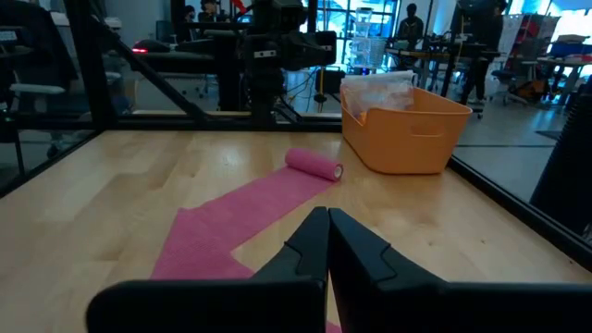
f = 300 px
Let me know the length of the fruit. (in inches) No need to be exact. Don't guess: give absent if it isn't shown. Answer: absent
Figure out the length of the small roll. (in inches) No need to be exact. Don't guess: give absent if it isn't shown. Answer: It measures roughly 4 in.
